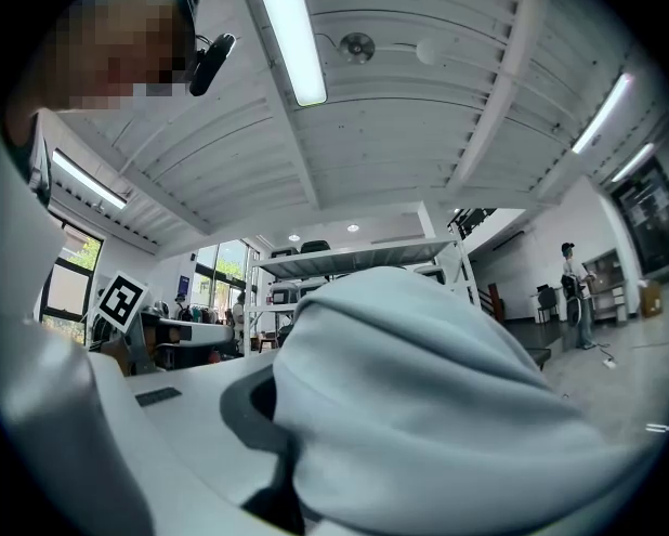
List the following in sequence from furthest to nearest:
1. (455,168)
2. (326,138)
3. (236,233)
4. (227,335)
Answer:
(236,233), (455,168), (326,138), (227,335)

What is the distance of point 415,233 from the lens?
458.0cm

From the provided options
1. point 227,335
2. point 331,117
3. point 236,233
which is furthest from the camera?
point 236,233

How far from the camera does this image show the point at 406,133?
4.300 feet

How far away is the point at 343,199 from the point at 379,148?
0.849m

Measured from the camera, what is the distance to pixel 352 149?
5.012 feet

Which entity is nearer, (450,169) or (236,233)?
(450,169)

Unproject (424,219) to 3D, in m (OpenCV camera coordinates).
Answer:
(1.216, -0.658, 1.983)

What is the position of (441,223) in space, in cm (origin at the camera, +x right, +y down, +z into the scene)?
(135.3, -56.5, 181.7)

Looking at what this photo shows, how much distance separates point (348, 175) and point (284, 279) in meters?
1.560

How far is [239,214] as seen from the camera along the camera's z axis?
236.1 cm

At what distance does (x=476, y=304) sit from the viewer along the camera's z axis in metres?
1.065

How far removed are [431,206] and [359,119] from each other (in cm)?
140.5

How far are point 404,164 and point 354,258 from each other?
133.8 cm

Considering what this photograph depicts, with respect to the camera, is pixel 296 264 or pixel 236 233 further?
pixel 236 233

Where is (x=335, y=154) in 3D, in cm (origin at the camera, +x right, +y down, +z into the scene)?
(0.1, -123.8, 157.0)

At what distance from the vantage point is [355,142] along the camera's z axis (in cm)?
143.8

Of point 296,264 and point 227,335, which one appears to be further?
point 296,264

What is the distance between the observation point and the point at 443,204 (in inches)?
79.74

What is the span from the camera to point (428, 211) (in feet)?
6.249

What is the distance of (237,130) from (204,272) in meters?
4.749

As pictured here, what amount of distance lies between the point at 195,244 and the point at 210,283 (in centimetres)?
273.7

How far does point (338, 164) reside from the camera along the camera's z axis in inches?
66.70
